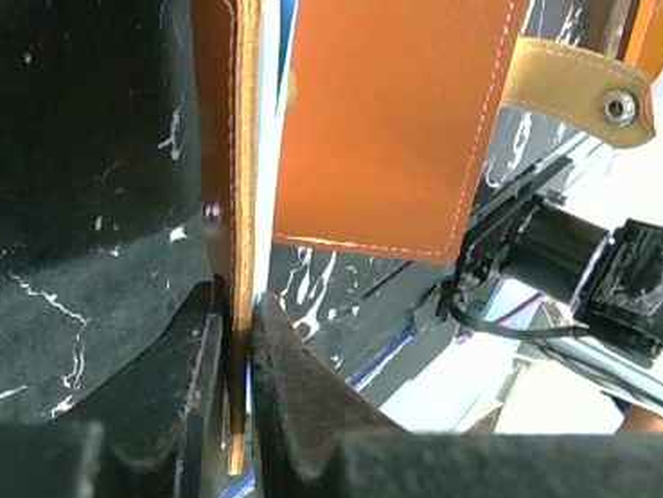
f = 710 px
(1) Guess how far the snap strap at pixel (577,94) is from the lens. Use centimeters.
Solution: Around 19.4 cm
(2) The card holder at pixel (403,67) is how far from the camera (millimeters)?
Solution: Around 174 mm
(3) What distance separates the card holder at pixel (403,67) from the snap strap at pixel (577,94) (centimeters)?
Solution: Around 5.2 cm
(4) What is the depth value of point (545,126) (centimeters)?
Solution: Around 51.5 cm
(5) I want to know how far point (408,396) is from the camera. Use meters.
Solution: Around 0.534 m
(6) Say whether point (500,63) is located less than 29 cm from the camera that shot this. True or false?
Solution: True
